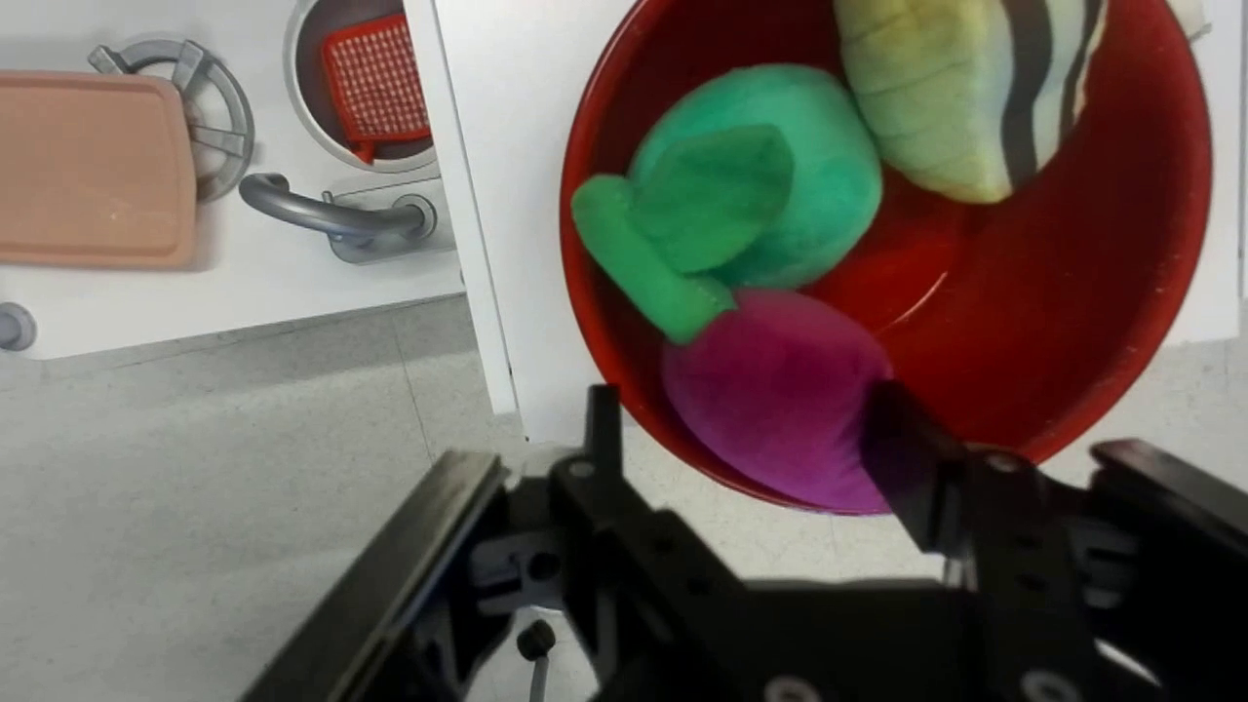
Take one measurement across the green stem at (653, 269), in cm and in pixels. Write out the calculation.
Actual span ≈ 4.4 cm
Edges: (578, 189), (706, 324)
Span in the image = sqrt((706 - 578)^2 + (324 - 189)^2) = 186 px
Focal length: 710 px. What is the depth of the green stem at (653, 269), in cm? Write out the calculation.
Depth = focal length * actual span / span in the image = 710 * 4.4 / 186 = 16.8 cm
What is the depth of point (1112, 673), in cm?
7.2
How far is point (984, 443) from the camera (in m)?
0.198
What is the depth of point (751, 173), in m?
0.152
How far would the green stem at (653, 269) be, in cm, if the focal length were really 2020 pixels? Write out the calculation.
Depth = focal length * actual span / span in the image = 2020 * 4.4 / 186 = 47.8 cm
